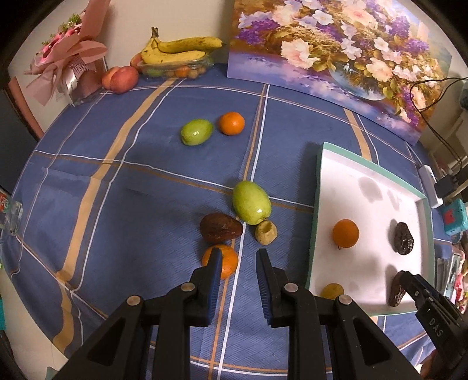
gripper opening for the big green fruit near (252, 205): 4 cm
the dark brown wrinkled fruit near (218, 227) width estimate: 4 cm
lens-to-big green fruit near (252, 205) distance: 18 cm
